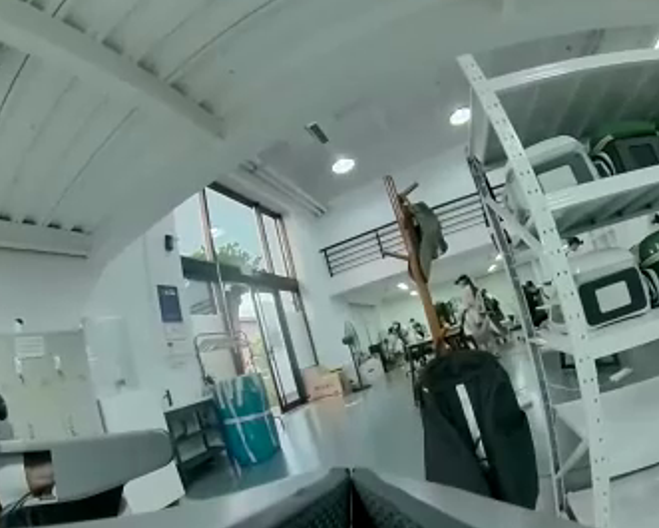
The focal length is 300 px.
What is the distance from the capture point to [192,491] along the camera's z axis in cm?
208.7

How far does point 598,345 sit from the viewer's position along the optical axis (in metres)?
0.602

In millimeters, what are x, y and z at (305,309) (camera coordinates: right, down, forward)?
(-502, 942, 6186)

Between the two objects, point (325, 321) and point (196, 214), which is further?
point (325, 321)

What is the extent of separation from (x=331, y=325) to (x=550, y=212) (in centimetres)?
542.5

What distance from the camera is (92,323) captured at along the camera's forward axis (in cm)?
217.3

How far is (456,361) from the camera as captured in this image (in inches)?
31.63

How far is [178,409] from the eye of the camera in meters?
2.800

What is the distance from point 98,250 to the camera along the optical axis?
2666 millimetres

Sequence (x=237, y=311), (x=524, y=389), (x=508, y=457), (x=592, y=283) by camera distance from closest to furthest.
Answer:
(x=508, y=457)
(x=592, y=283)
(x=524, y=389)
(x=237, y=311)

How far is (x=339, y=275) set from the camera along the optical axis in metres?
6.276

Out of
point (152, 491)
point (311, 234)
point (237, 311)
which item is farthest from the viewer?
point (311, 234)

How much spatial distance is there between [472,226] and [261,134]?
18.051 ft

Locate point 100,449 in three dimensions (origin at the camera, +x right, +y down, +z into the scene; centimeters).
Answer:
(-11.8, 8.7, 11.3)

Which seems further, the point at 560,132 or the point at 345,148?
the point at 345,148

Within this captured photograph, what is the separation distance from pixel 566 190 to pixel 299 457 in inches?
115.73

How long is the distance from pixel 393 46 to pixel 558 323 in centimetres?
173.5

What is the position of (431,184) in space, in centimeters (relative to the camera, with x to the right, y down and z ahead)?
(227.5, -186.0, 667.9)

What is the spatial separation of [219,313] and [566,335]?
14.276ft

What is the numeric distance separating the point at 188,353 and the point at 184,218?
7.249ft

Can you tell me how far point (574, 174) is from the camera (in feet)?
2.691

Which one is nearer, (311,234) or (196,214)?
(196,214)

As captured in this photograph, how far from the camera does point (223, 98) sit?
1872 millimetres
